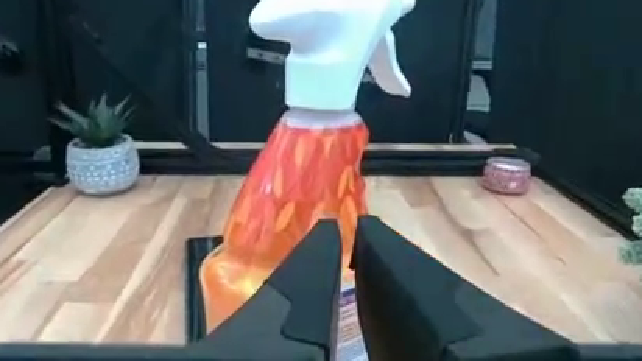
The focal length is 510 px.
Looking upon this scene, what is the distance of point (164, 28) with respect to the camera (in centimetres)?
113.6

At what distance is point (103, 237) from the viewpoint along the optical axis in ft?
1.816

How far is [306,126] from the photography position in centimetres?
21.3

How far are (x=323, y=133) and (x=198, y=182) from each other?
547 millimetres

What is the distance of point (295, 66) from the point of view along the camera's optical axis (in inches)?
8.35

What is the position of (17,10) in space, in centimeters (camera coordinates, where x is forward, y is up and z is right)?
(68.0, 24.3, -43.2)

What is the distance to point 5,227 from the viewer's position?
0.563m

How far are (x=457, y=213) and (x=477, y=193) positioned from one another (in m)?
0.088

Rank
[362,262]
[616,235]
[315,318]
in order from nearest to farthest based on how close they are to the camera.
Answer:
[315,318] → [362,262] → [616,235]

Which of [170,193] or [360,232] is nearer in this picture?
[360,232]

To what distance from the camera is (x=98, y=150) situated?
2.113 feet

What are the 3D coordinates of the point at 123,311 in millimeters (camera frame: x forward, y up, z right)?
(424, -111, -167)

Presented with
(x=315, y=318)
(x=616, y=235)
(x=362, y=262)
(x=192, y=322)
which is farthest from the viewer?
(x=616, y=235)

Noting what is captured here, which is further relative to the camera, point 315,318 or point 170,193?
point 170,193

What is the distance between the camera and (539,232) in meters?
0.607

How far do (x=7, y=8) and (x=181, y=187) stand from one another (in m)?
0.359

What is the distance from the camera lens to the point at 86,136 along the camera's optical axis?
0.654 metres

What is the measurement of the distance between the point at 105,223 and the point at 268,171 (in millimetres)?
439

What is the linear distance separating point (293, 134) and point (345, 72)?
0.112 ft

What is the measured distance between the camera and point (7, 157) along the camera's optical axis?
734 millimetres

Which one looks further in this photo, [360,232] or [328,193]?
[328,193]

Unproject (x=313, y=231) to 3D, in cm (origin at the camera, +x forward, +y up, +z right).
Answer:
(9.7, -1.0, -0.2)

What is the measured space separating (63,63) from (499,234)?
621mm
